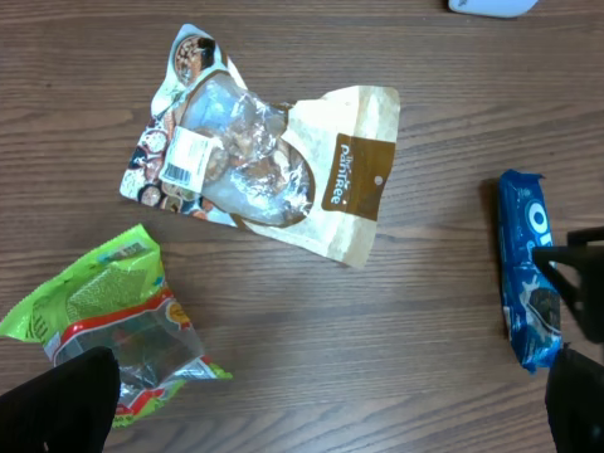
Is the packet near [531, 300]'s center x pixel coordinate greater than the white barcode label near [184, 162]'s? yes
In a Cartesian frame with y pointing up over the image, would subtracting the y of the packet near [531, 300] from the y of the white barcode label near [184, 162] give a positive or negative number? positive
Copying the photo's arrangement of the white barcode label near [184, 162] and the packet near [531, 300] onto a shelf, which side would the white barcode label near [184, 162] occupy, left or right? left
